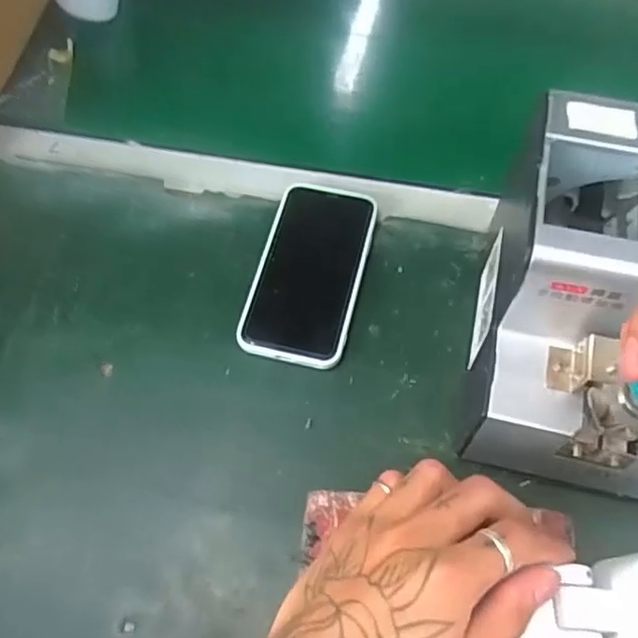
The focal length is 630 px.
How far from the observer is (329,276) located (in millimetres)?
456

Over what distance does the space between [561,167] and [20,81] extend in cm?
48.0

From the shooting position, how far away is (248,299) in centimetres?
44.8

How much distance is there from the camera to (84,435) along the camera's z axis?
0.412 m

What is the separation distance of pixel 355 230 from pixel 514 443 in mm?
197

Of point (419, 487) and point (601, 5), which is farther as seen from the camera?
point (601, 5)

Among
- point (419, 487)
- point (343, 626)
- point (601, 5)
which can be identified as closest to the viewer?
point (343, 626)

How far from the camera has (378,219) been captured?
0.485 metres

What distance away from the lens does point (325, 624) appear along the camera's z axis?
0.271 m

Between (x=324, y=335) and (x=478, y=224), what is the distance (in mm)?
154

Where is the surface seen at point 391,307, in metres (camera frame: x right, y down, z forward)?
(0.052, -0.008, 0.455)

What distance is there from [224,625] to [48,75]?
1.650 feet

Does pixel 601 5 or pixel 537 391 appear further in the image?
pixel 601 5

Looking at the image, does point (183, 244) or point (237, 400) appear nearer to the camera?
point (237, 400)

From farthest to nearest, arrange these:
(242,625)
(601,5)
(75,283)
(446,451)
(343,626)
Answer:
1. (601,5)
2. (75,283)
3. (446,451)
4. (242,625)
5. (343,626)

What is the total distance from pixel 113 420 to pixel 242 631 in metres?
0.157

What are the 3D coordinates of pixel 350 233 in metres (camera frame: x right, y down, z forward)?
(0.023, -0.064, 0.469)

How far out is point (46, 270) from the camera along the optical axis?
0.471 metres

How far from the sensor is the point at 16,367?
434 mm

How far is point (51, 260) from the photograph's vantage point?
0.475 m

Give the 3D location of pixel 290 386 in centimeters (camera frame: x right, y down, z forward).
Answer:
(-1.9, 4.6, 42.4)

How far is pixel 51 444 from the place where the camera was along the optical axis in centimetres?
40.9

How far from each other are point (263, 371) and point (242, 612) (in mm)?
149
